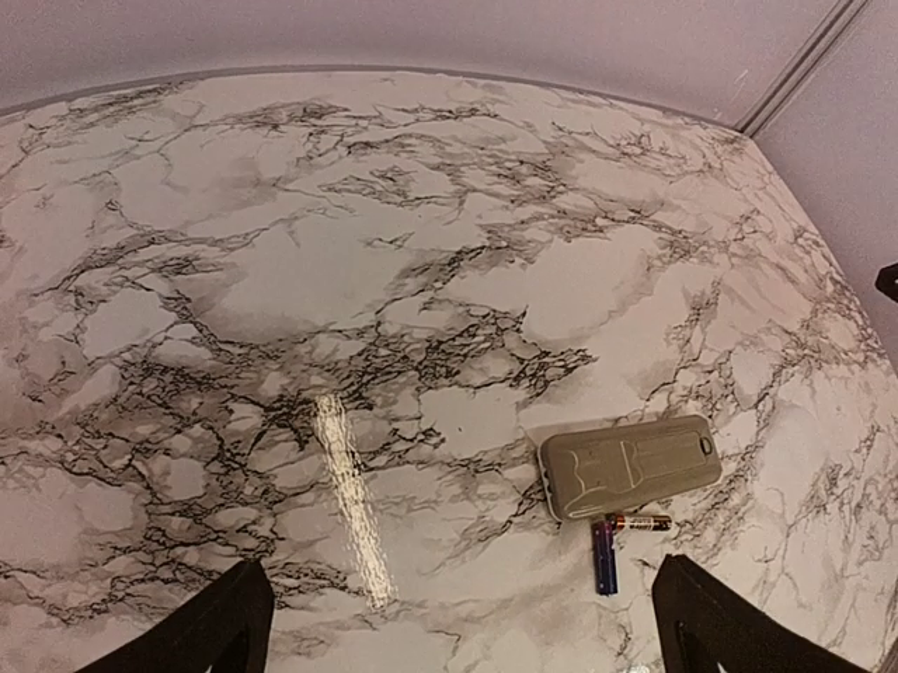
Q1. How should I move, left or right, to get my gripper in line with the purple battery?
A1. Right.

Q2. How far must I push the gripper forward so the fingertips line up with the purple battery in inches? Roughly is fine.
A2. 5 in.

